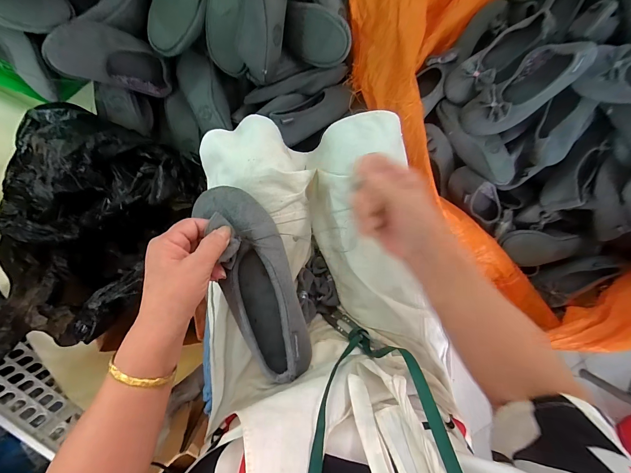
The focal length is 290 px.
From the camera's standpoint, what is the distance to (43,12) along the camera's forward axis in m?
0.53

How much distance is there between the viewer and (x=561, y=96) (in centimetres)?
64.4

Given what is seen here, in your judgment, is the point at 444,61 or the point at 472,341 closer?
the point at 472,341

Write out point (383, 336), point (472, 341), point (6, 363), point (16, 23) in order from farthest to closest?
point (6, 363), point (16, 23), point (383, 336), point (472, 341)

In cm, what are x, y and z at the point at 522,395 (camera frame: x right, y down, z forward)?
(20.7, 15.9, 29.1)

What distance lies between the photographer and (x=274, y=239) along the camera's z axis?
342mm

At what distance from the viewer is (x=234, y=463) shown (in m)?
0.22

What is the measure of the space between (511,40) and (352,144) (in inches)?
22.31

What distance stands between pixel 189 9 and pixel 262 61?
17.0 cm

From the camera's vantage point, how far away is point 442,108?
0.71 m

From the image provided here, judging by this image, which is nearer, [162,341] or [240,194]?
[162,341]

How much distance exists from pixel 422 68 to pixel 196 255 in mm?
729

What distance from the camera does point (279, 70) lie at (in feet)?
2.08

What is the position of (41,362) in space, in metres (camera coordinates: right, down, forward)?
(-0.636, 0.292, 0.673)

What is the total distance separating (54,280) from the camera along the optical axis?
545 millimetres

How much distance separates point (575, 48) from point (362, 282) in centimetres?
61.5

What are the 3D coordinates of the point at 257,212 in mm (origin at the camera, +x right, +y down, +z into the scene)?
(-68, -28, 337)

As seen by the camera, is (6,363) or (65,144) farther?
(6,363)

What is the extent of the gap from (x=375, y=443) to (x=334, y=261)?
0.797 feet

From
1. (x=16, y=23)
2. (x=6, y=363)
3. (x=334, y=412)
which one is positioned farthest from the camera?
(x=6, y=363)

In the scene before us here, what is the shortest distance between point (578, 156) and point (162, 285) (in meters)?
0.93

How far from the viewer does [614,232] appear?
0.79 m

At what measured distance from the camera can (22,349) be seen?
2.223 ft
